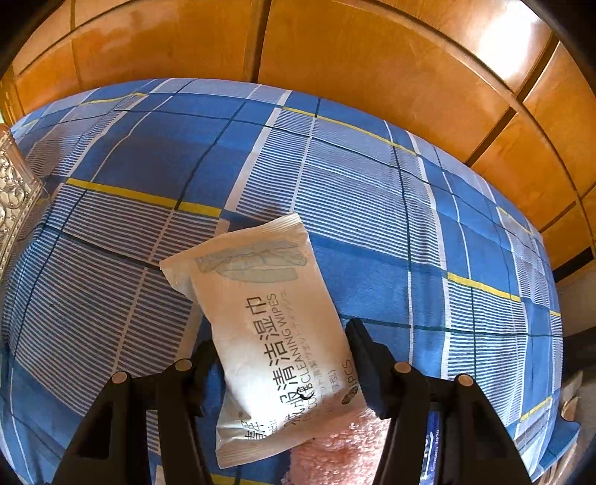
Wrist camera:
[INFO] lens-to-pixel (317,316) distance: 0.102 metres.
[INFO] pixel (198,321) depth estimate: 0.112 metres.
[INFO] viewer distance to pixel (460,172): 0.249 metres.
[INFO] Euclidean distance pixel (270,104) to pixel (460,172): 0.274 metres.
